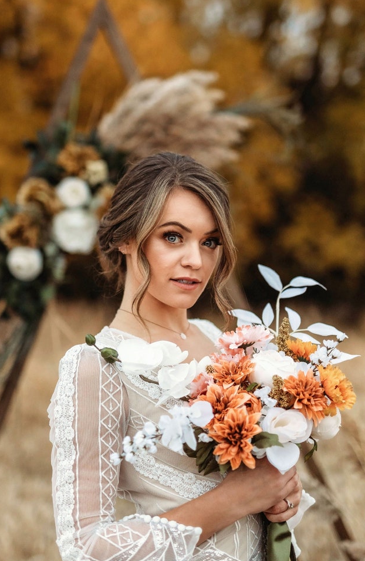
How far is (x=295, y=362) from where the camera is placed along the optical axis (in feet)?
4.22

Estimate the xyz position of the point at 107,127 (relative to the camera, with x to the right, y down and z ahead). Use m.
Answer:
(-0.37, -0.76, 3.12)

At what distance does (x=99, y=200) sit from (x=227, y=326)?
5.15 feet

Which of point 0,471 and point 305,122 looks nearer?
point 0,471

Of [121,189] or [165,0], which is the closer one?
[121,189]

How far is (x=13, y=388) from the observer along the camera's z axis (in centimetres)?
303

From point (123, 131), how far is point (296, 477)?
7.04 ft

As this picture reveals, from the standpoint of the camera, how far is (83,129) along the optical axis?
268 inches

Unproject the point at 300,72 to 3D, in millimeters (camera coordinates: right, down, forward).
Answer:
(1603, -2814, 8491)

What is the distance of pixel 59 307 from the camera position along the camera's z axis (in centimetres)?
824

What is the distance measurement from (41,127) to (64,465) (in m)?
5.80

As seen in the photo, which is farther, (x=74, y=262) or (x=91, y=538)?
(x=74, y=262)

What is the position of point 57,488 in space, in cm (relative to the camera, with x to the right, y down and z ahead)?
(-26, 43, 127)

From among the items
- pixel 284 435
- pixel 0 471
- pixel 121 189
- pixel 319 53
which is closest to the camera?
pixel 284 435

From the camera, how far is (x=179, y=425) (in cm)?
110

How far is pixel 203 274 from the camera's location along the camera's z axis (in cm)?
152

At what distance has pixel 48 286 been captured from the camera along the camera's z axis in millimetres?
3101

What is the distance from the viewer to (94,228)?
307 centimetres

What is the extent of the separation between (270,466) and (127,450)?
1.18 feet

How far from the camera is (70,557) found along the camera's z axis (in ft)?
4.06

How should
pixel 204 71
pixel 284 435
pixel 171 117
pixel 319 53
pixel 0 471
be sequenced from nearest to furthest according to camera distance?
pixel 284 435
pixel 171 117
pixel 0 471
pixel 204 71
pixel 319 53

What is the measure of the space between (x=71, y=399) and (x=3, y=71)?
599 centimetres

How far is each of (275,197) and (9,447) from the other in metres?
5.40
